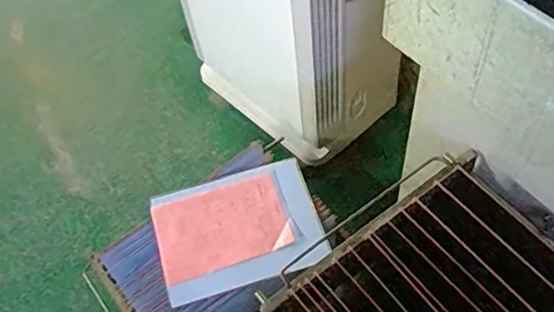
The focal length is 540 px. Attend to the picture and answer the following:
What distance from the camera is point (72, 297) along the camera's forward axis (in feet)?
5.476

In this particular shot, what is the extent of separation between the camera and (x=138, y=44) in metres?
2.478

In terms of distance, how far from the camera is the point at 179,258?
133.2 cm

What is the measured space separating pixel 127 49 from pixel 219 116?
0.649m

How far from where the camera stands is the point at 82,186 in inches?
77.90

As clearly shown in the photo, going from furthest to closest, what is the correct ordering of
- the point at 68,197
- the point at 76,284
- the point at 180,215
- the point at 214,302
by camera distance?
the point at 68,197 → the point at 76,284 → the point at 180,215 → the point at 214,302

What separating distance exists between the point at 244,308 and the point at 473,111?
2.472 feet

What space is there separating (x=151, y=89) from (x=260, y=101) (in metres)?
0.565

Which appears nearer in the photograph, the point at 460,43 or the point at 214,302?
the point at 460,43

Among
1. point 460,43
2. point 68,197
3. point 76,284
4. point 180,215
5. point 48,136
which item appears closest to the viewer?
point 460,43

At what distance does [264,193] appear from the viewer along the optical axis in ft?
4.593

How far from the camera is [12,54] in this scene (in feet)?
8.324

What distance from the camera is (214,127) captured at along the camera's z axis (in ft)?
6.772

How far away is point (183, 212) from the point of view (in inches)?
55.48

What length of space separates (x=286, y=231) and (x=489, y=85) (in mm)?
687

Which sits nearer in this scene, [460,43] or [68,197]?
[460,43]

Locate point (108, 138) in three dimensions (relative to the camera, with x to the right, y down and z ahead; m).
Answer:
(-0.647, -0.064, 2.129)

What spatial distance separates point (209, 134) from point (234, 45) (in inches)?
13.22

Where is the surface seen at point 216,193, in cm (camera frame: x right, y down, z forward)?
(-15.9, 9.9, 143.2)

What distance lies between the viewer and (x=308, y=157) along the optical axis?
1.787 metres

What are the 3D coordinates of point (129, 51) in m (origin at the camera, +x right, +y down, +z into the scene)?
(-0.644, -0.456, 2.447)

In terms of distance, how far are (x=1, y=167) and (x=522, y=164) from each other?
6.098ft

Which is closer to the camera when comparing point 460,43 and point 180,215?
point 460,43
